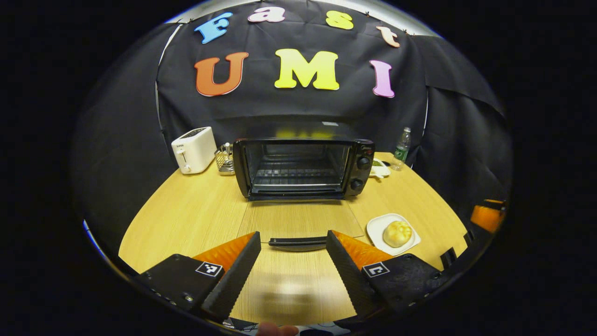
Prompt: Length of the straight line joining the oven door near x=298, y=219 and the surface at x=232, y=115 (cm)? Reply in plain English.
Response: Roughly 62.9 centimetres.

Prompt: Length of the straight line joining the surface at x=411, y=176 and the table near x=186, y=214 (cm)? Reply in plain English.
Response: Roughly 78.5 centimetres.

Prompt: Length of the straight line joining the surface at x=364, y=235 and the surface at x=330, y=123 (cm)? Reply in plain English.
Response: Roughly 37.0 centimetres.

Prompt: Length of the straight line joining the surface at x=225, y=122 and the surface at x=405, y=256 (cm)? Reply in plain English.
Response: Roughly 80.6 centimetres.

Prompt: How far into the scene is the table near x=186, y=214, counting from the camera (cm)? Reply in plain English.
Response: It's 29.5 centimetres away.

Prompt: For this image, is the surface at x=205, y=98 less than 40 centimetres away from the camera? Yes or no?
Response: no

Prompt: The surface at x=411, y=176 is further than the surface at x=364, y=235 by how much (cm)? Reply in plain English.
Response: That's about 21.0 centimetres.

